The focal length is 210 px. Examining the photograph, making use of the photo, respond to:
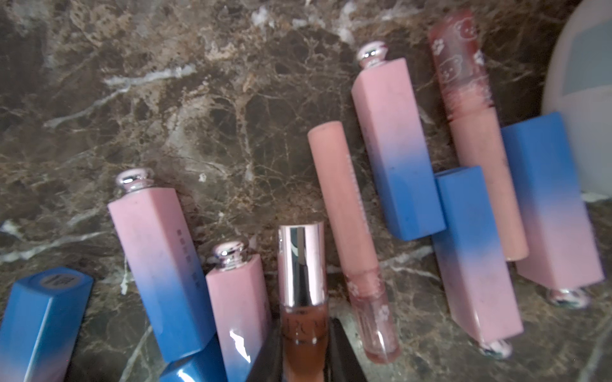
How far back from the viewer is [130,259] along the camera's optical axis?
0.092 metres

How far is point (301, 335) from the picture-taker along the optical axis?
8.0 centimetres

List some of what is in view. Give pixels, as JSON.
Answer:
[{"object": "clear gloss tube", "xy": [301, 260]}]

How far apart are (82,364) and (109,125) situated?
118 millimetres

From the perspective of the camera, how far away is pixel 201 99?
110 mm

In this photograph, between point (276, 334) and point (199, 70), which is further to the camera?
point (199, 70)

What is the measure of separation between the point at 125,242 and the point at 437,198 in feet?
0.439

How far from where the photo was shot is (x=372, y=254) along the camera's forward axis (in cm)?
9.8

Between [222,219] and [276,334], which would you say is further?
[222,219]

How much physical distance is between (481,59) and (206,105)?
0.128 metres

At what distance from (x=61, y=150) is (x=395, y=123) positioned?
0.165 m

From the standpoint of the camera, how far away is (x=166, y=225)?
0.095 metres

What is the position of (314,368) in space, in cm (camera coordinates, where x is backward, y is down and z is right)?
(-7.9, 6.1, 0.4)

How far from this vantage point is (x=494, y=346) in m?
0.096

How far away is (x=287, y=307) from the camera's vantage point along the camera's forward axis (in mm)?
84

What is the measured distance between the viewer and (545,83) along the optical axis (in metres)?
0.108

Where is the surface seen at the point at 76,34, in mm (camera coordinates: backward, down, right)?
(-110, -75, -116)
